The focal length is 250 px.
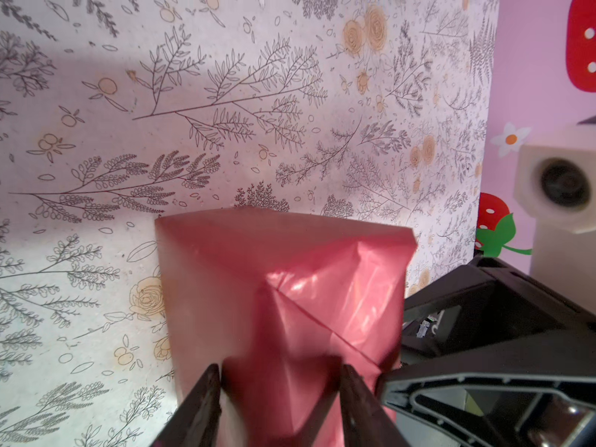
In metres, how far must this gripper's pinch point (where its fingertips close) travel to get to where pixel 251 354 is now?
0.03

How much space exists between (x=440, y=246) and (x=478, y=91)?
0.27 meters

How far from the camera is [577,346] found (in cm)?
10.5

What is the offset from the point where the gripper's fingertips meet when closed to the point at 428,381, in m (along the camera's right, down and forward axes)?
(0.064, 0.009, 0.018)

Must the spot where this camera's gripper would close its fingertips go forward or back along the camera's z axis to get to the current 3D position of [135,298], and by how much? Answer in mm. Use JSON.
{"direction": "forward", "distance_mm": 66}

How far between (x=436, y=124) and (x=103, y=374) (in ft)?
1.56

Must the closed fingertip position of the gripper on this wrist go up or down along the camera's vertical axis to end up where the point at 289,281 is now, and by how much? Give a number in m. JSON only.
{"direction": "up", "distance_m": 0.040}

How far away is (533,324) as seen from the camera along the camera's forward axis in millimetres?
126

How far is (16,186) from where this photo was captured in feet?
0.39

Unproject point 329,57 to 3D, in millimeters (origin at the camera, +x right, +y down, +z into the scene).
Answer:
(28, -145, 244)

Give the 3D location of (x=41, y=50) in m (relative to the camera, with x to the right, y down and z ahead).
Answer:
(-0.128, -0.081, 0.120)

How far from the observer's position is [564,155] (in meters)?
0.10

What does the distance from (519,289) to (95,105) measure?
9.75 inches

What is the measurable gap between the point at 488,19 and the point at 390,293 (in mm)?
589

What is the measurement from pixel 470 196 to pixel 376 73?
0.38 m

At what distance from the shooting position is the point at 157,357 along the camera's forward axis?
0.562ft

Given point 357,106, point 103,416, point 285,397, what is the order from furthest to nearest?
1. point 357,106
2. point 103,416
3. point 285,397

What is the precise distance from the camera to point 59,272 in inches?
5.16

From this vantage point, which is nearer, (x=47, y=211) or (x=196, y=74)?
(x=47, y=211)

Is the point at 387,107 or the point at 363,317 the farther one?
the point at 387,107

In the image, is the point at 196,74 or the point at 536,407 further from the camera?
the point at 196,74

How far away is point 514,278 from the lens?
149 mm

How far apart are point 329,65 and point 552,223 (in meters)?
0.21

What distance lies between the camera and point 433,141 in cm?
40.3

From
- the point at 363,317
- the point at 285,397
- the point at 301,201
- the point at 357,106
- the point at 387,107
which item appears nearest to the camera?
the point at 285,397

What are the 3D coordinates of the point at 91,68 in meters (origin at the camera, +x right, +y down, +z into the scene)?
(-0.113, -0.079, 0.132)

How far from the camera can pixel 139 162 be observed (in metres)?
0.15
